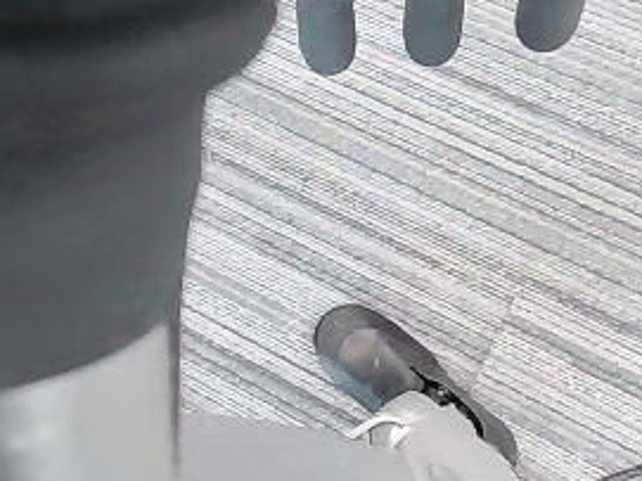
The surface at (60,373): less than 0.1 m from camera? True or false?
True.
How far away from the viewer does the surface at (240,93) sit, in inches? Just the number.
24.9
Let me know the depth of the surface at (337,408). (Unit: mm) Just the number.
596
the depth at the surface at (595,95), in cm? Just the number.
61.5
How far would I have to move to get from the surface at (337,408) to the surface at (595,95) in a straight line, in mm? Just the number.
324
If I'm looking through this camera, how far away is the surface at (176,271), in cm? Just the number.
8.9
